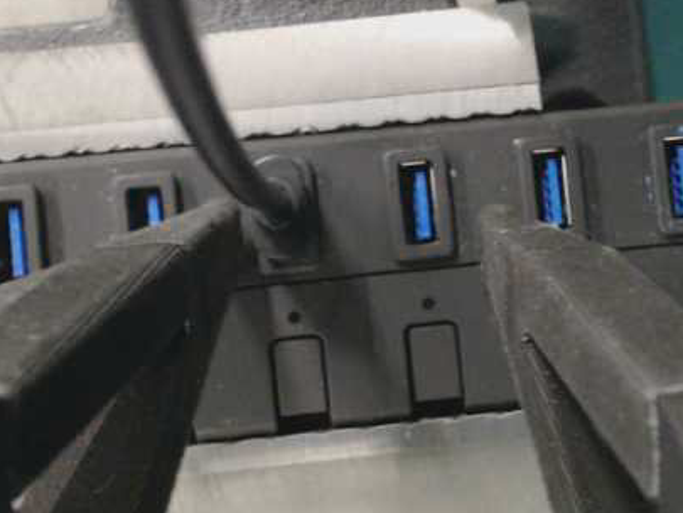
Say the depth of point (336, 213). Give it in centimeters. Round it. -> about 17 cm
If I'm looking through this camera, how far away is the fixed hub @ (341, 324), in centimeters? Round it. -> about 17 cm
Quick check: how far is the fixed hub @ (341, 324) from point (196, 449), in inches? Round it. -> about 1 in
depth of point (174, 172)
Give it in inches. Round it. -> about 7 in
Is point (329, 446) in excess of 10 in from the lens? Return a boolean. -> false
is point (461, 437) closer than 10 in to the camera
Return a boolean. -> true
